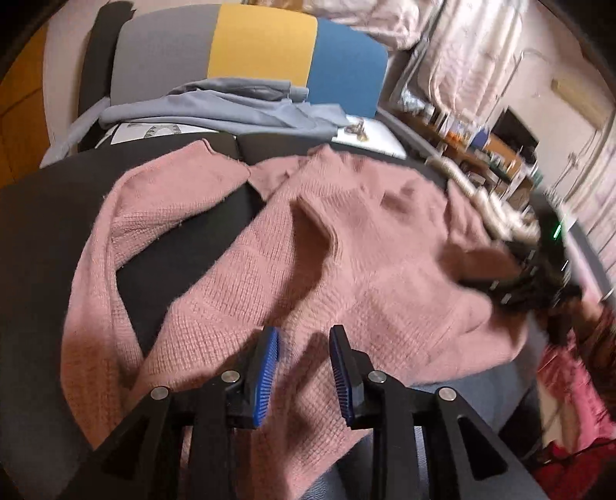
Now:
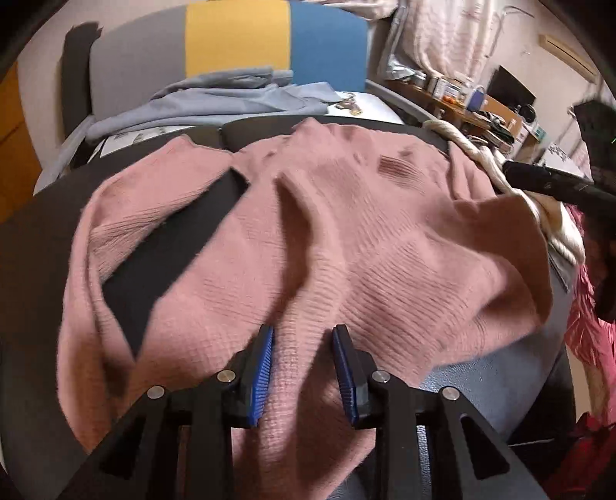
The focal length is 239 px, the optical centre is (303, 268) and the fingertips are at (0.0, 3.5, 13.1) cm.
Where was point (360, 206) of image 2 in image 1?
[364, 235]
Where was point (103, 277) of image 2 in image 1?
[116, 268]
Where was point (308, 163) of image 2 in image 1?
[322, 190]
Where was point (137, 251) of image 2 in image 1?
[149, 248]
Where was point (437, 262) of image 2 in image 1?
[428, 290]
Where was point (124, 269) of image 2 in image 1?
[137, 264]
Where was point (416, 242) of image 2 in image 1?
[411, 273]
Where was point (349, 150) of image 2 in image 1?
[358, 181]
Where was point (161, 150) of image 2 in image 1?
[181, 151]
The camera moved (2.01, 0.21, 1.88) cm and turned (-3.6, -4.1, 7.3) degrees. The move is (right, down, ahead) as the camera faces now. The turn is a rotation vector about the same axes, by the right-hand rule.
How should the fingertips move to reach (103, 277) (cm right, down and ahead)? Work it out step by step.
Same point in image 1: (116, 268)
Lens distortion: too large to triangulate
Depth by eye ≈ 13.9 cm
Right of the camera ≈ -15.9 cm
Down from the camera ≈ 0.8 cm
Offset = (right, down, depth) − fingertips = (-15.9, 0.8, 13.9) − (0.0, 3.5, 13.1) = (-15.9, -2.7, 0.8) cm
Between the fingers? no
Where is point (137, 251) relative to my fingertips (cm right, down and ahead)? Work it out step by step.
Same point in image 1: (149, 248)
Lens distortion: too large to triangulate
Depth by eye ≈ 16.5 cm
Right of the camera ≈ -14.0 cm
Down from the camera ≈ -1.4 cm
Offset = (right, down, depth) − fingertips = (-14.0, -1.4, 16.5) − (0.0, 3.5, 13.1) = (-14.0, -4.9, 3.4) cm
Between the fingers? no
